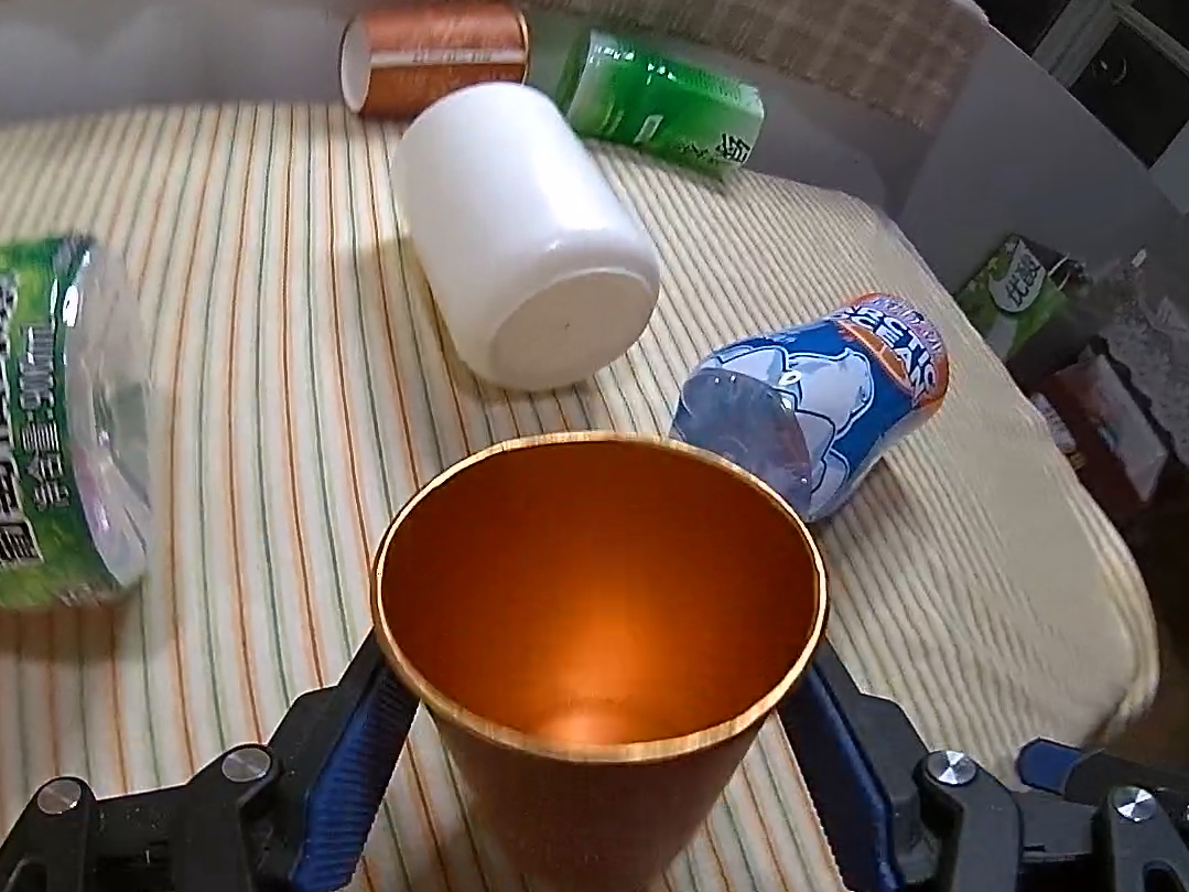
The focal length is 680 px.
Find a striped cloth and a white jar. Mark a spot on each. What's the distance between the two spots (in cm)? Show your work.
Striped cloth: pixel (949, 545), depth ≈ 28.1 cm
White jar: pixel (538, 267), depth ≈ 18.4 cm
Difference in the image plane ≈ 20.2 cm
Depth difference = 28.1 - 18.4 = 9.7 cm
Straight-line distance = sqrt(difference in the image plane^2 + depth difference^2) = sqrt(20.2^2 + 9.7^2) = 22.4 cm
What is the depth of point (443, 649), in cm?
11.6
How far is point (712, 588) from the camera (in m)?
0.126
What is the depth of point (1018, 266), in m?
0.684
